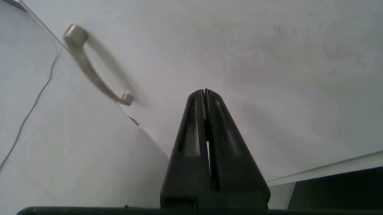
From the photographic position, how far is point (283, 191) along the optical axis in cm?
73.0

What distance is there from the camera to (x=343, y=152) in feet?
0.70

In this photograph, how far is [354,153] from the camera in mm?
204

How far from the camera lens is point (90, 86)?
1054 millimetres

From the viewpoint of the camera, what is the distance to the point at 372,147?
18.4 cm

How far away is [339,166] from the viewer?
0.770ft

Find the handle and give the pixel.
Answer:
[88,68]
